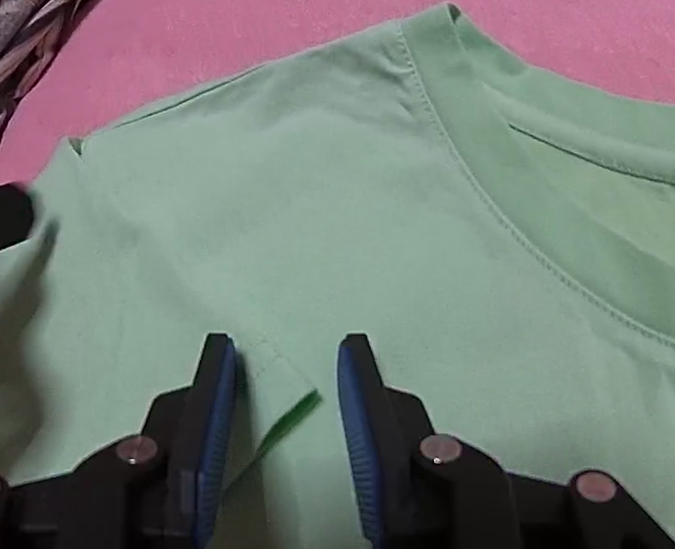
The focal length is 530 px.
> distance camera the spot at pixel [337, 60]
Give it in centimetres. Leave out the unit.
16.2
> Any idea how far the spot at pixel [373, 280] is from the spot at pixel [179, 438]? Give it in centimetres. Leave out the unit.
6.8
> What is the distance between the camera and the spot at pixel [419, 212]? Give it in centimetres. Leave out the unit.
13.8
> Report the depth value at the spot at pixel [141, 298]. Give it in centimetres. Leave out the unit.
14.6
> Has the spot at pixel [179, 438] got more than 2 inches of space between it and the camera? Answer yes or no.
Yes.
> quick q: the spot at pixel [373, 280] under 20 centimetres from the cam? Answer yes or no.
Yes.
